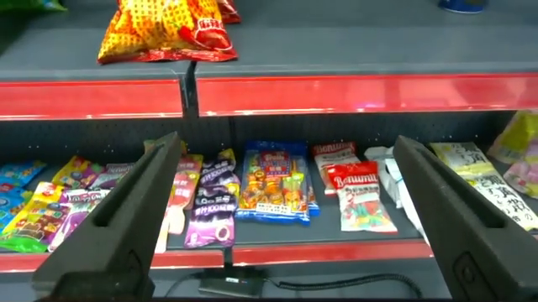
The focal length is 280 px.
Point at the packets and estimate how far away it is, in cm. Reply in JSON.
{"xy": [272, 185], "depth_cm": 61.9}
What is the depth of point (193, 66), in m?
0.314
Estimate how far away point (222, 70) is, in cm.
29.2
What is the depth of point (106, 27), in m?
0.377
